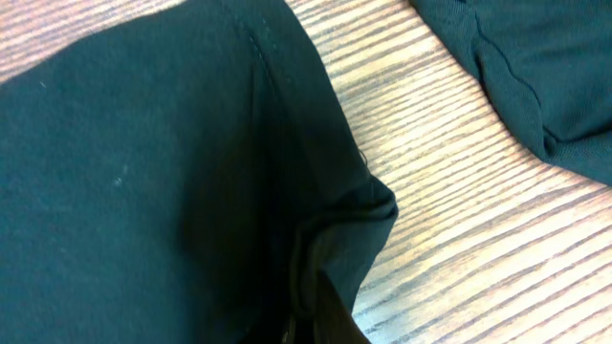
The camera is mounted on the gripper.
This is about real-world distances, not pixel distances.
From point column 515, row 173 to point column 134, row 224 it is 6.8 in.
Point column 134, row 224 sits 5.0 in from the camera.
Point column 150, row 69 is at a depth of 4.4 in.
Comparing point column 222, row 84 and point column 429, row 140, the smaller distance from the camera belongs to point column 222, row 84.
